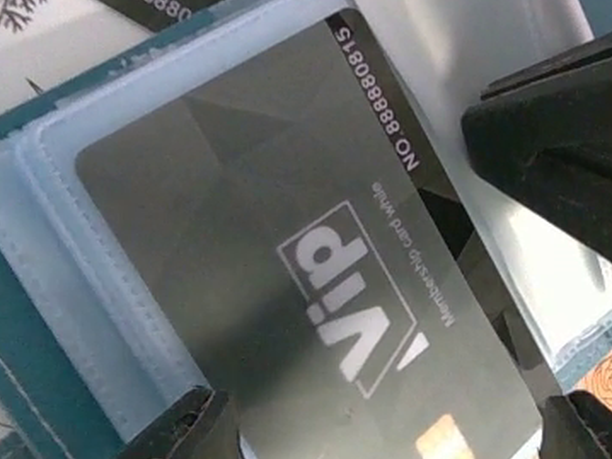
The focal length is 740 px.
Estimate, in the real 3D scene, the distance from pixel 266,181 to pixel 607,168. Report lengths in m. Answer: 0.063 m.
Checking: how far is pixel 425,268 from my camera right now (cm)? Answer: 13.0 cm.
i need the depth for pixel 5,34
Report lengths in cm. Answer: 11.9 cm.
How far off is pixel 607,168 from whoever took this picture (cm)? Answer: 13.0 cm.
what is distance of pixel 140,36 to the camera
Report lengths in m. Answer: 0.126 m.
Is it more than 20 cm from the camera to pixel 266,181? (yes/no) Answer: No.
